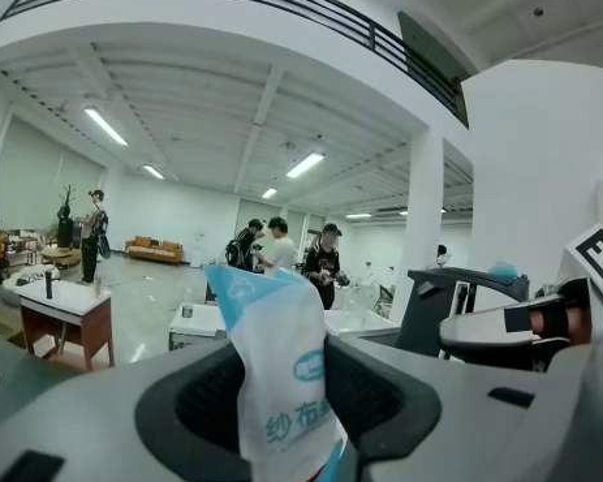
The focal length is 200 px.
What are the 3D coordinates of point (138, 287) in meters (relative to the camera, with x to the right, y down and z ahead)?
(-3.236, 0.936, 3.168)

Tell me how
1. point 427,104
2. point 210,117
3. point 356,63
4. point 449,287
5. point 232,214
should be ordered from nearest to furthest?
point 449,287 < point 356,63 < point 427,104 < point 210,117 < point 232,214

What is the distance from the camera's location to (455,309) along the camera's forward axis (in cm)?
93.7

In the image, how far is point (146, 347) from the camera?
5.610 ft

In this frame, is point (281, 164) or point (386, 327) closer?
point (386, 327)

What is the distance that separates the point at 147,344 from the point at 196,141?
3.551 meters

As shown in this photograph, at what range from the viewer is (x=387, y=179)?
399.1 cm

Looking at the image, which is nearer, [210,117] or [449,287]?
[449,287]

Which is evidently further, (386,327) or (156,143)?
(156,143)

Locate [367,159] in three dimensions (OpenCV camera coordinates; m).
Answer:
(1.192, -1.444, 3.313)

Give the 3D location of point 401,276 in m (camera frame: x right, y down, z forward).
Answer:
(1.001, 0.355, 1.860)

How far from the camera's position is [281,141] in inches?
122.89

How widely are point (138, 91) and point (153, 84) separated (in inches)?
13.71

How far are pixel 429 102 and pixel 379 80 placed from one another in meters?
0.751

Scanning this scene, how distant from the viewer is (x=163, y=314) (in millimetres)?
2548

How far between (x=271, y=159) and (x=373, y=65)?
285.1 cm

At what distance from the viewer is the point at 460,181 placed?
326.9 cm

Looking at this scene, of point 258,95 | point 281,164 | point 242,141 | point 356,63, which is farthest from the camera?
point 281,164

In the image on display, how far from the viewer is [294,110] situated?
224.2 cm

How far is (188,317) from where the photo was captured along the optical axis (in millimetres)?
1035

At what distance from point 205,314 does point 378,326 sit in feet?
4.649

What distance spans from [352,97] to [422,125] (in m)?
0.804

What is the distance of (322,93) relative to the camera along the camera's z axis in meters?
1.872
